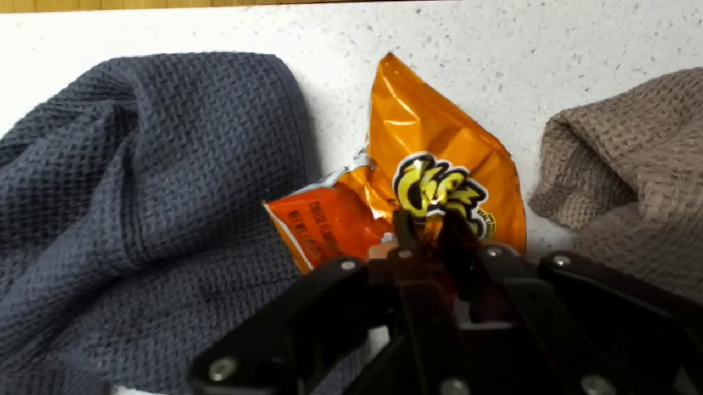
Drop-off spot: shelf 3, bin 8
please estimate depth for the spot at pixel (660, 164) -> The camera is 0.137 meters from the spot at pixel (660, 164).
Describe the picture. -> A black gripper is at a shiny orange Cheetos bag on a speckled white surface, with a dark blue-grey cloth on the left and a brown cloth on the right.
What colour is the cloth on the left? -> Dark blue-grey
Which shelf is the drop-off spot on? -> Shelf 3
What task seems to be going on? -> Gripping a snack bag
